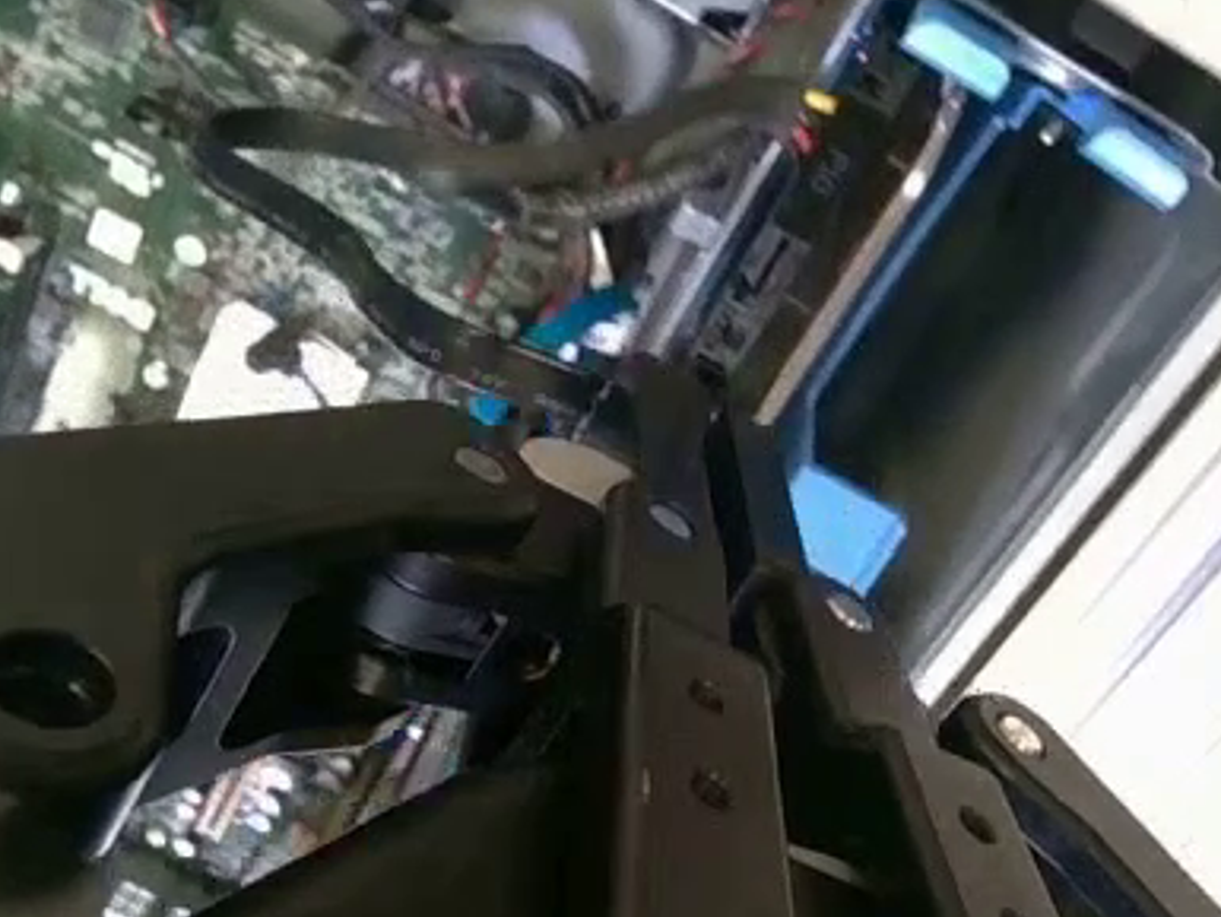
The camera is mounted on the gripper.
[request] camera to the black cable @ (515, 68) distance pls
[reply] 12.7in
